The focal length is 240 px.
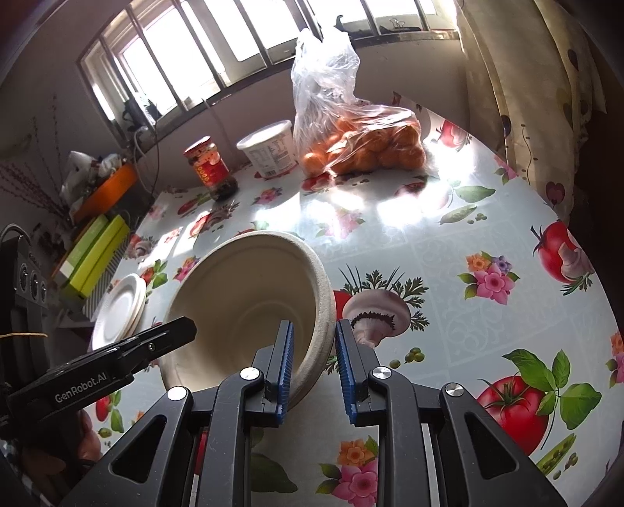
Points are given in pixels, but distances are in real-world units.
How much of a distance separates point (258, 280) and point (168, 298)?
0.746 feet

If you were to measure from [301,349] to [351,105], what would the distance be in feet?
1.160

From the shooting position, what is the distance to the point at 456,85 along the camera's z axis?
40.2 cm

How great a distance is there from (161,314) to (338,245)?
0.888ft

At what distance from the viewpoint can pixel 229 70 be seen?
458mm

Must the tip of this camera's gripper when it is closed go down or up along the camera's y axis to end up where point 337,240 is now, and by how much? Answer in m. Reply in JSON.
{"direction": "up", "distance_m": 0.064}

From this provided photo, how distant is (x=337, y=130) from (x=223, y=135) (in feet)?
1.321

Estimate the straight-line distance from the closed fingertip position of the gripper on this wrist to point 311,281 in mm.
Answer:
28

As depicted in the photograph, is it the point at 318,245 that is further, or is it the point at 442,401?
the point at 318,245

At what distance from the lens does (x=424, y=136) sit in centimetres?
35.4

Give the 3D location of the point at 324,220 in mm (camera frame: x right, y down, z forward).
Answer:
(16, -57, 298)

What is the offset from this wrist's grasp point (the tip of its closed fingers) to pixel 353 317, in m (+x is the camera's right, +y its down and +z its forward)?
(0.034, 0.007, 0.066)

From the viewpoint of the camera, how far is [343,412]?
0.146m

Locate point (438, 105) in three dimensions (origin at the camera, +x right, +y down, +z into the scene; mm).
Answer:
(330, -416, 455)

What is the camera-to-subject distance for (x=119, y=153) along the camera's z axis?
54.1cm

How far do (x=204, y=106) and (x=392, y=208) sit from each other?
0.595 m

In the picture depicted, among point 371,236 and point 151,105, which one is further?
point 151,105

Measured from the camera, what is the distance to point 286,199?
1.210ft

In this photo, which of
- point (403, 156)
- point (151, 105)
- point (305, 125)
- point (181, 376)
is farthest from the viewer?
point (151, 105)

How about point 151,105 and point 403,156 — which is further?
point 151,105

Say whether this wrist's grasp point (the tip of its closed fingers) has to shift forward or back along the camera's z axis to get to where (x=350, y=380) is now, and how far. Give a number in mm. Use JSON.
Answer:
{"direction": "back", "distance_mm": 53}

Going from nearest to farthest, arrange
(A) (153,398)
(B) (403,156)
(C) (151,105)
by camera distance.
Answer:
(A) (153,398)
(B) (403,156)
(C) (151,105)

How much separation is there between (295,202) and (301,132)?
122 millimetres

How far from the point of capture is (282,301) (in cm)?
17.7

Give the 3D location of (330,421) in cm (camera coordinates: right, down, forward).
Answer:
(1.4, 11.1, 14.5)

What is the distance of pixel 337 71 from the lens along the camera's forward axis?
0.207 meters

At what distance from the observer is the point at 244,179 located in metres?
0.515
